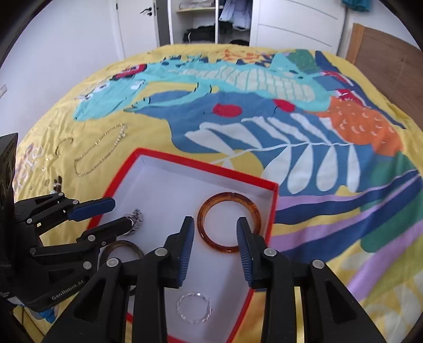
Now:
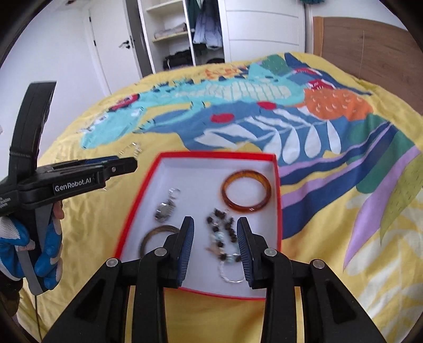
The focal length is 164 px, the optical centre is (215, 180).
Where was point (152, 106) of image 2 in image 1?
[154, 81]
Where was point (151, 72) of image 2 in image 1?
[168, 43]
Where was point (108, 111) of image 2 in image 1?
[111, 79]
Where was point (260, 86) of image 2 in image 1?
[281, 80]
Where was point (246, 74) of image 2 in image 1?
[268, 62]
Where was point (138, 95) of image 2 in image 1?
[145, 65]
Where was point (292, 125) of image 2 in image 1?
[309, 139]
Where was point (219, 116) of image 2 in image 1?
[224, 107]
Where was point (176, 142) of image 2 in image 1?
[163, 134]
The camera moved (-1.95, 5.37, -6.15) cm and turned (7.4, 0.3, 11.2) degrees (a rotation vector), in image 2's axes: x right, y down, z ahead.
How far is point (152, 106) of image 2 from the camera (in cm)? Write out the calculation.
In image 1: (154, 81)
Lens distortion: too large to triangulate
Estimated depth ≈ 53.9 cm
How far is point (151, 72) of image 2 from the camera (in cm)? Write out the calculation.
In image 1: (168, 43)
Lens distortion: too large to triangulate
Estimated depth ≈ 155.0 cm
